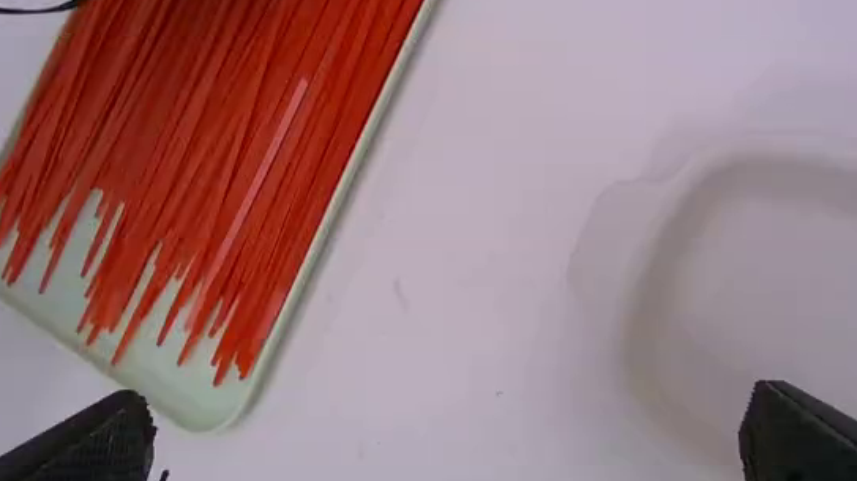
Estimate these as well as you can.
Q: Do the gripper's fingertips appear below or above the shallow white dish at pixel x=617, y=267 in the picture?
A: below
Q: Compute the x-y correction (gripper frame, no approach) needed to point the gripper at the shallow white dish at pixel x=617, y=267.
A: 71 mm to the right; 68 mm down
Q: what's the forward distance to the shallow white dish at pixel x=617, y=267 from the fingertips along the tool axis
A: about 150 mm
